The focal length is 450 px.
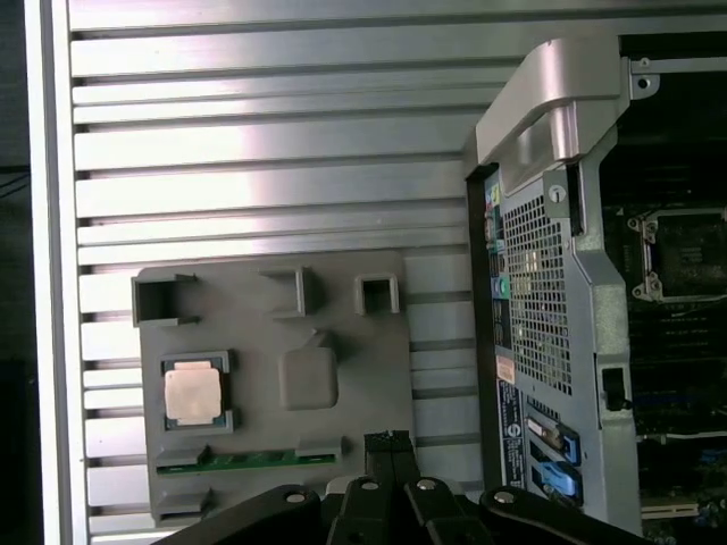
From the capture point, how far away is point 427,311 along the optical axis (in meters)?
0.378

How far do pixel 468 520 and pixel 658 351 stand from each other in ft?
1.132

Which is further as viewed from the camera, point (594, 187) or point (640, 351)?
point (640, 351)

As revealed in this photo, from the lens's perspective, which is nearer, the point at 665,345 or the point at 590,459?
the point at 590,459

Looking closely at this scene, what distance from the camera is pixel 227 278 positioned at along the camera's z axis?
0.369 metres

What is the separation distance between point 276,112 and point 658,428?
370 millimetres

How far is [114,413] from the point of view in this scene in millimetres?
371

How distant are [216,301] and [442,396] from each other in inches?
7.98

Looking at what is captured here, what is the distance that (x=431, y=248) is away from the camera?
1.246 ft

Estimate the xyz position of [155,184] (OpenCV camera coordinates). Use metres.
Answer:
(-0.173, -0.078, 0.376)

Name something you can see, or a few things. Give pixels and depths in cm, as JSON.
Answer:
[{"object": "cpu", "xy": [193, 393], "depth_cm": 35.0}]

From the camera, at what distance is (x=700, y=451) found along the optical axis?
35.1cm

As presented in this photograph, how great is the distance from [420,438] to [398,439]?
0.234m

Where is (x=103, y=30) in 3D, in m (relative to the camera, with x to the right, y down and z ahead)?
(-0.220, -0.212, 0.382)

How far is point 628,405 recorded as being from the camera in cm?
20.8

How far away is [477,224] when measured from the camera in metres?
0.360

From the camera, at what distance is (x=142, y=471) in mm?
367

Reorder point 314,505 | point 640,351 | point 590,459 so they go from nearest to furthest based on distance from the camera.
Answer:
point 314,505, point 590,459, point 640,351
